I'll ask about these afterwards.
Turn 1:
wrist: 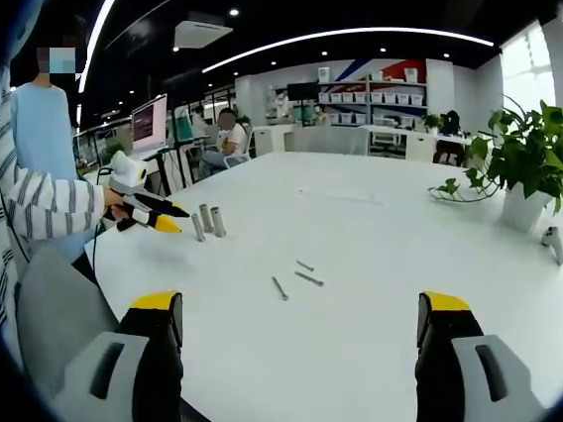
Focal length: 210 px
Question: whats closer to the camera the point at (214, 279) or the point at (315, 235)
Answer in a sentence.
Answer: In the comparison between the point at (214, 279) and the point at (315, 235), the closer to the camera is the point at (214, 279).

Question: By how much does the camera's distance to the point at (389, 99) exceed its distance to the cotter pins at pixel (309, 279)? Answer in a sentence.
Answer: Measured from the camera, the point at (389, 99) sits behind the cotter pins at pixel (309, 279) by 3.75 m.

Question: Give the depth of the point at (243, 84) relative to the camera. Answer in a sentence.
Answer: The point at (243, 84) appears at a camera distance of 5.39 m.

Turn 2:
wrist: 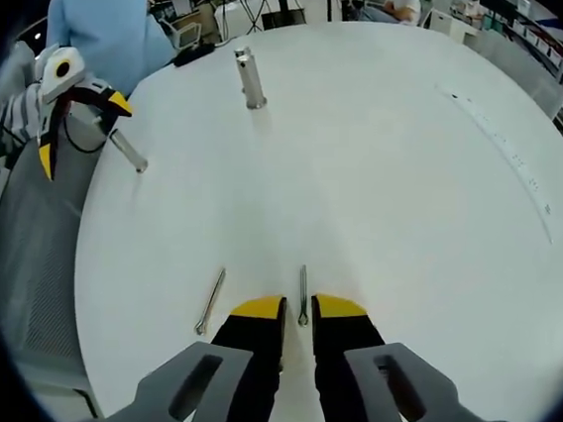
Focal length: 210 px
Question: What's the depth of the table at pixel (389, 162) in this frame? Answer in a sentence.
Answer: In camera coordinates, the table at pixel (389, 162) has a depth of 0.16 m.

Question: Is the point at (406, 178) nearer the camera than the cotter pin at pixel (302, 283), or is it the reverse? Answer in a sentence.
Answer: In the comparison between the point at (406, 178) and the cotter pin at pixel (302, 283), the closer to the camera is the cotter pin at pixel (302, 283).

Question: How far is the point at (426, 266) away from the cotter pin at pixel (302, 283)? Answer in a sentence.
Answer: The real-world distance between the point at (426, 266) and the cotter pin at pixel (302, 283) is approximately 0.09 m.

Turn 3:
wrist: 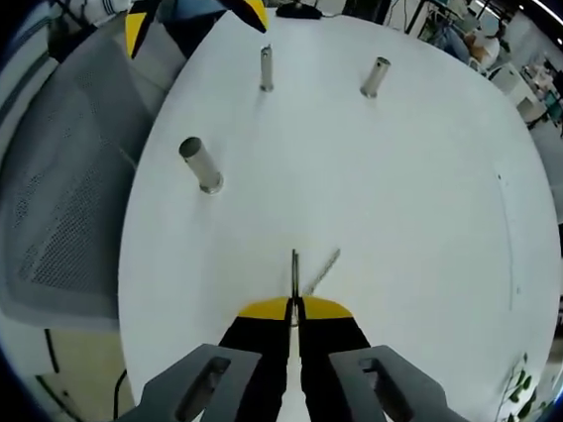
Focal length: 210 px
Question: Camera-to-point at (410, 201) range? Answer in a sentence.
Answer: Measured from the camera, the point at (410, 201) is 0.20 m away.

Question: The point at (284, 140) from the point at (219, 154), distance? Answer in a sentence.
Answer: The 3D distance between the point at (284, 140) and the point at (219, 154) comes to 0.07 m.

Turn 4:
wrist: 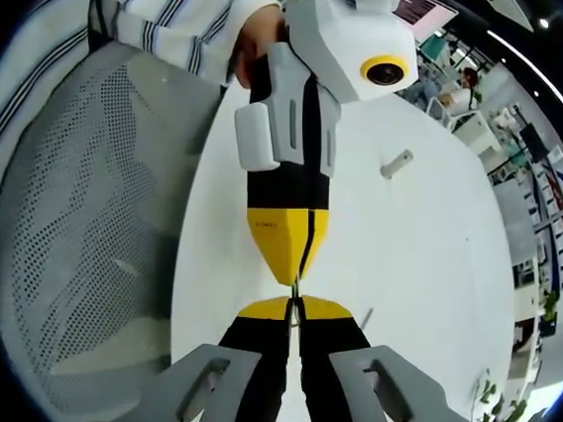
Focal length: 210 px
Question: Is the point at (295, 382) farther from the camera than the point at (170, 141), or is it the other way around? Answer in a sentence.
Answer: In terms of distance to the camera, between the point at (295, 382) and the point at (170, 141) the larger belongs to the point at (170, 141).

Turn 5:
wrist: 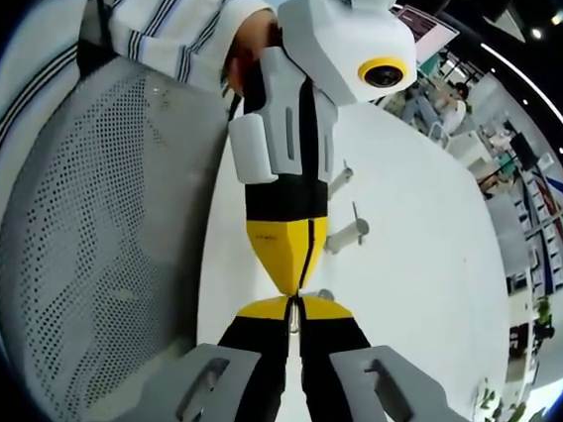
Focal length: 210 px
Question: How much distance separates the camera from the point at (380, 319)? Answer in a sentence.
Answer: Seen from the camera, the point at (380, 319) lies at a depth of 0.23 m.

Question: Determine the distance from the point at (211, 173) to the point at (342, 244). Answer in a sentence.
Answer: The segment joining the point at (211, 173) and the point at (342, 244) has a length of 0.19 m.

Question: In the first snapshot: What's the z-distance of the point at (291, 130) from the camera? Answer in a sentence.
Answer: The estimated depth of the point at (291, 130) from the camera is 3.89 m.

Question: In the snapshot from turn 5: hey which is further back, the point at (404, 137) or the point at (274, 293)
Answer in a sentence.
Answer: Between the point at (274, 293) and the point at (404, 137), the one that lies farther from the camera is the point at (404, 137).

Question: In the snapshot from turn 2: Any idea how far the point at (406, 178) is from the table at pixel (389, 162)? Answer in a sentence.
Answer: The straight-line distance between the point at (406, 178) and the table at pixel (389, 162) is 0.02 m.

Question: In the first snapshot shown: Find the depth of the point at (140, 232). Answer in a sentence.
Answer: The camera's distance to the point at (140, 232) comes out to 0.48 m.

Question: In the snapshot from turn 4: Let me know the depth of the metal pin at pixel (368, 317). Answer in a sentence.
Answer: The metal pin at pixel (368, 317) sits 0.22 m from the camera.

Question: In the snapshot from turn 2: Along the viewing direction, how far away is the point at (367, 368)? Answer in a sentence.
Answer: Measured from the camera, the point at (367, 368) is 0.05 m away.

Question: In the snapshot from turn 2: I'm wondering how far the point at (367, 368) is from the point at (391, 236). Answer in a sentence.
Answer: The direct distance between the point at (391, 236) and the point at (367, 368) works out to 0.11 m.

